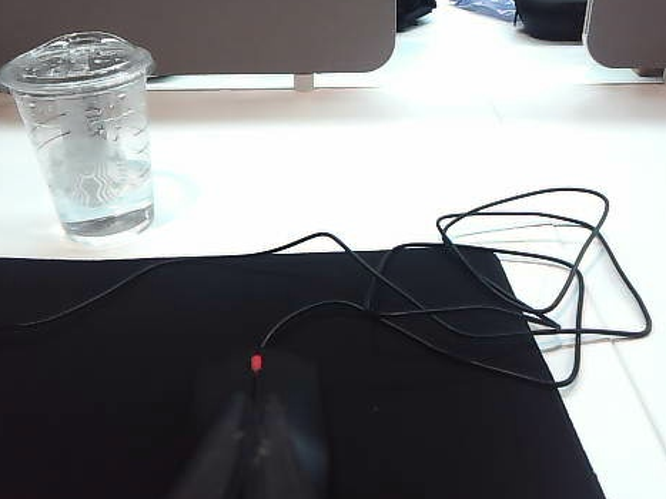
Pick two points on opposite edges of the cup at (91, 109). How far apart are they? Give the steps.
Real span ≈ 14.4 cm
Endpoints: (59, 38), (145, 227)
Span in the image = √((145 - 59)² + (227 - 38)²) = 208 px
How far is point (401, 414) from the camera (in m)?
0.30
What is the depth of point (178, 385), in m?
0.32
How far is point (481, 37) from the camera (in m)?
0.92
